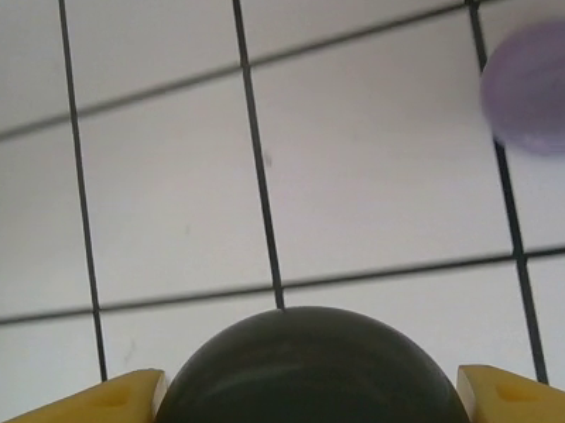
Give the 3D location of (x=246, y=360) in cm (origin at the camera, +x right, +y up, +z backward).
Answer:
(-0.5, -2.3, -8.6)

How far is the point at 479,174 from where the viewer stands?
21.2 cm

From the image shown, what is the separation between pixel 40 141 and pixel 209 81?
0.345 ft

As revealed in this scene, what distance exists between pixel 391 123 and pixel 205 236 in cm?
9.8

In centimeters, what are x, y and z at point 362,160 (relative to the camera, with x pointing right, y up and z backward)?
(3.3, 2.1, -23.0)

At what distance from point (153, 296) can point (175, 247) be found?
27 millimetres

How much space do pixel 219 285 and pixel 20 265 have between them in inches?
4.75

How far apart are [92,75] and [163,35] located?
0.045 m

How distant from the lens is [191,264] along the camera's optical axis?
0.261 metres

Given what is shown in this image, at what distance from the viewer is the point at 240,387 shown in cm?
8.3

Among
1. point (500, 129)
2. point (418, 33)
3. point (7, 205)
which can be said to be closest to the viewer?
point (500, 129)

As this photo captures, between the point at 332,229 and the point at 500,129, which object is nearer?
the point at 500,129

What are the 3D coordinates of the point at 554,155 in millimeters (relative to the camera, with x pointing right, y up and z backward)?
(100, 21, -201)

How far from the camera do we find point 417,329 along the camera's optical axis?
22.1 cm

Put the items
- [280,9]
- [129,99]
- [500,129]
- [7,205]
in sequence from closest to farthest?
[500,129] → [280,9] → [129,99] → [7,205]

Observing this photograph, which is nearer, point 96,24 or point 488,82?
point 488,82

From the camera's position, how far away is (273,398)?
0.270ft

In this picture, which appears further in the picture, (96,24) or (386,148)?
(96,24)

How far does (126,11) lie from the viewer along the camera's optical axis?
0.278m

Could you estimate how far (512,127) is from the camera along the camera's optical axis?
0.634ft

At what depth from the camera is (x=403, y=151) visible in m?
0.224

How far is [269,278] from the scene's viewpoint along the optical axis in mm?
246
